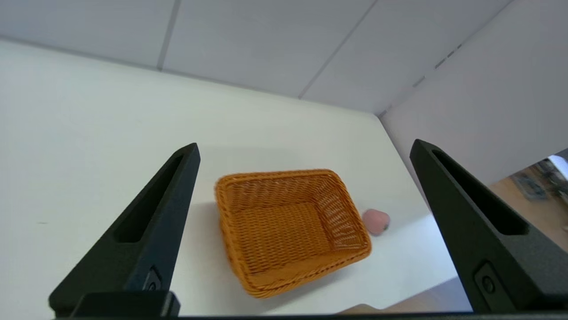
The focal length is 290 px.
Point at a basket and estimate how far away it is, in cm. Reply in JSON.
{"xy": [294, 232], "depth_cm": 56.5}
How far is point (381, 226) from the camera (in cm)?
67.9
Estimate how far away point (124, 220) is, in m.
0.081
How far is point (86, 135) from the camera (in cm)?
47.2
